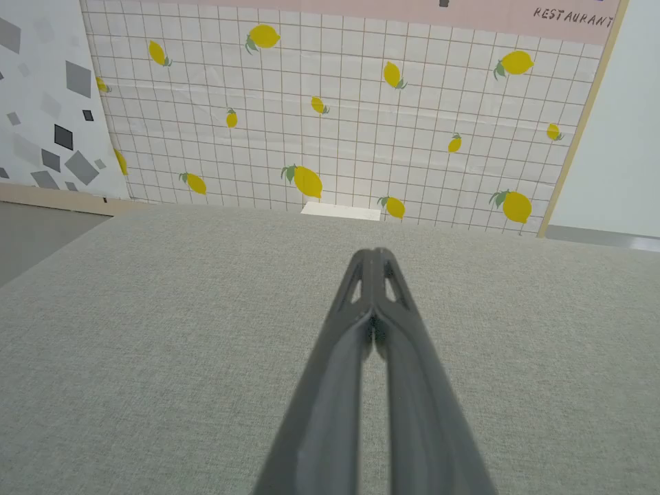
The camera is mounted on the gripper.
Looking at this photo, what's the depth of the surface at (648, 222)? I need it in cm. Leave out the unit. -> 100.0
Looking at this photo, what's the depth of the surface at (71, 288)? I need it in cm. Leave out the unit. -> 32.5
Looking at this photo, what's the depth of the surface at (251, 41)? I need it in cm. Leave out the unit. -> 79.2
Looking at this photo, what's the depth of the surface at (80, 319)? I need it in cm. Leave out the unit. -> 28.7
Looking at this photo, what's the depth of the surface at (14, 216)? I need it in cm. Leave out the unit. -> 116.0
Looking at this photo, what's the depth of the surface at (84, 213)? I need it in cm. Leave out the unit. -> 117.6
